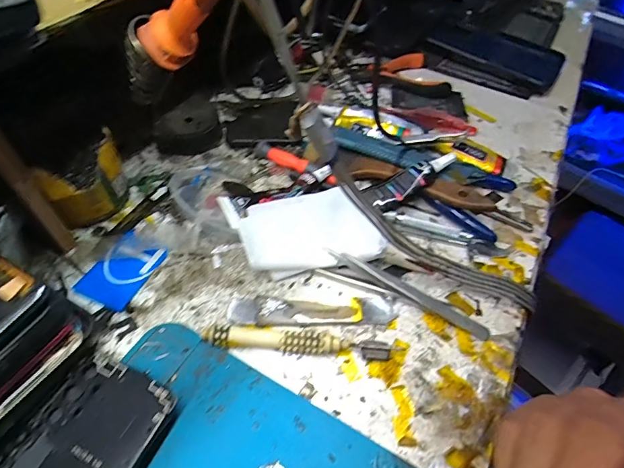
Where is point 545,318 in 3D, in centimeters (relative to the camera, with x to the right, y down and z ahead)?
(51.0, 18.5, 83.8)

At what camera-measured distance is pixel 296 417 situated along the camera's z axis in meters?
0.224

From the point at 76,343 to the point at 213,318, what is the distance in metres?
0.080

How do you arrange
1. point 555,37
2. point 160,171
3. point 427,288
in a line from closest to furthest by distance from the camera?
point 427,288, point 160,171, point 555,37

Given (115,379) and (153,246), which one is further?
(153,246)

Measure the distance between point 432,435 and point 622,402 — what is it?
0.105 m

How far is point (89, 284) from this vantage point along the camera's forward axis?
26.9cm

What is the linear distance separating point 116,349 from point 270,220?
0.132m

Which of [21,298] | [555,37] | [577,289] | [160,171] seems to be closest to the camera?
[21,298]

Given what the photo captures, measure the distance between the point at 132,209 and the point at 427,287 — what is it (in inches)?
9.56

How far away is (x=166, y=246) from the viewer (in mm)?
293

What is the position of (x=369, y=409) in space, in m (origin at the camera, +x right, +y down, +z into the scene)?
(0.035, 0.105, 0.230)

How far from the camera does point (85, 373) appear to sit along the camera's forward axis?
0.229 m

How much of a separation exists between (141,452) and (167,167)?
23.5 cm

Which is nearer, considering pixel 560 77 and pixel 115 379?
pixel 115 379

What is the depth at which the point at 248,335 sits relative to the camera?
0.804 feet

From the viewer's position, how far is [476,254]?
307mm

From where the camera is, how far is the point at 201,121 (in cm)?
36.2

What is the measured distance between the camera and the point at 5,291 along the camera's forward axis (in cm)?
18.5

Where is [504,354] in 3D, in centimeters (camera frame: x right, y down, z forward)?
(12.8, 8.0, 25.4)

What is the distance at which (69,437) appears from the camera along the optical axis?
205mm

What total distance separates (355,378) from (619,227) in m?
0.931

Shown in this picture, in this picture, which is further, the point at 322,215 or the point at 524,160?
the point at 524,160
